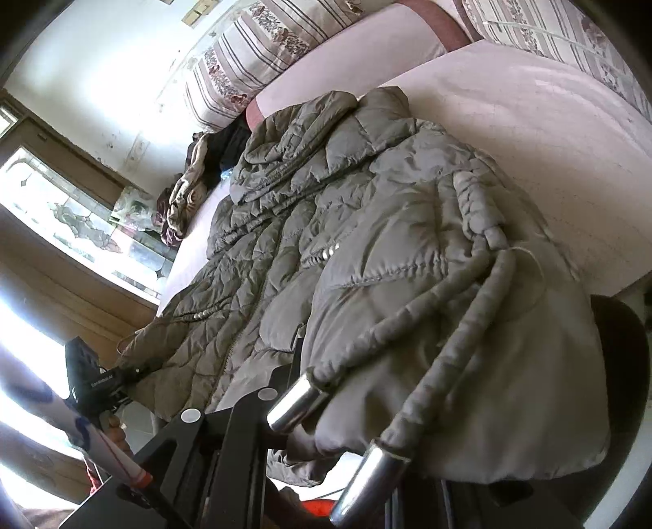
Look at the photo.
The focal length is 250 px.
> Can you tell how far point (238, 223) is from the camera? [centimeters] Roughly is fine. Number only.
42
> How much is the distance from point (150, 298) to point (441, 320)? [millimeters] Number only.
1457
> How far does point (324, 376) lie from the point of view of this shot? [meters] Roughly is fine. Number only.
0.07
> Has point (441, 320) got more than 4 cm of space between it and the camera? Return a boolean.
true
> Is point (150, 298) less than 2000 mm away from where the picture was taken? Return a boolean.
true
